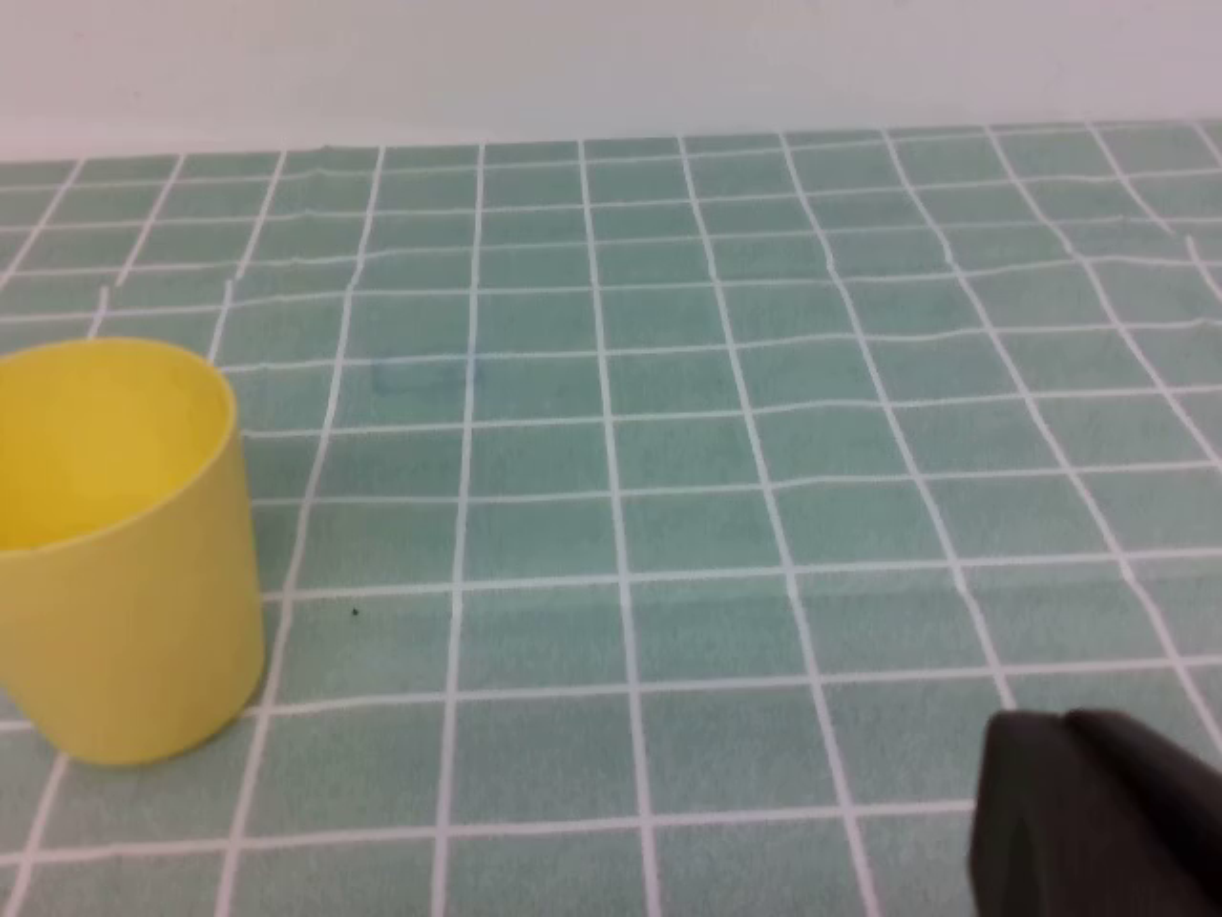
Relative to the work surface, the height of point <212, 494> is 8.0 cm.
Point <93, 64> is 4.0 cm above the work surface.
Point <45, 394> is 7.5 cm above the work surface.
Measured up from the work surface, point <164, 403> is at 7.0 cm.
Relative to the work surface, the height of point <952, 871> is 0.0 cm.
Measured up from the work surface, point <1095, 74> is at 2.3 cm.
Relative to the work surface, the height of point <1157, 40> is 3.9 cm.
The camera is 24.7 cm above the work surface.
